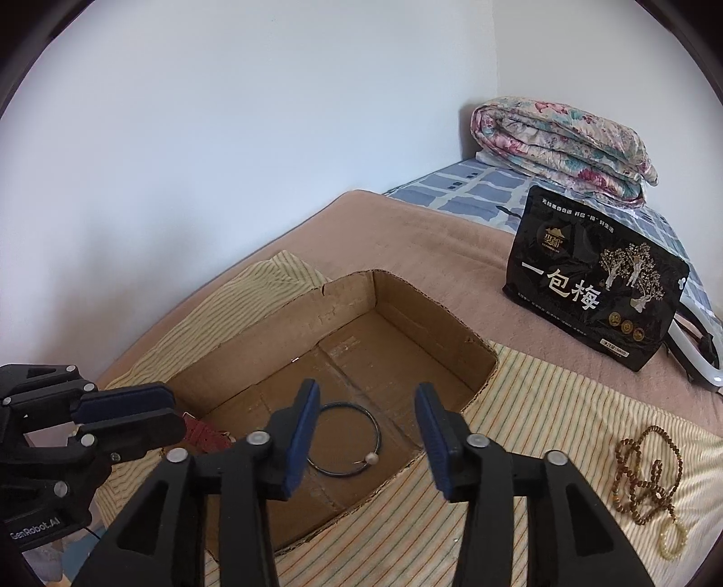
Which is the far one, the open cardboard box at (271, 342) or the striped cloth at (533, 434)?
the open cardboard box
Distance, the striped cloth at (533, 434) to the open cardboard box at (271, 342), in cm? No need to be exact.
26 cm
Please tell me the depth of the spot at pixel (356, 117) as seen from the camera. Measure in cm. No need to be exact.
50 cm
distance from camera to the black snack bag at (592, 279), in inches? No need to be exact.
10 in
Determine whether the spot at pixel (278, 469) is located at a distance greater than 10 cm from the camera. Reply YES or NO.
NO
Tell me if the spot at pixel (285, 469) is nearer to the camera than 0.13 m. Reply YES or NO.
YES
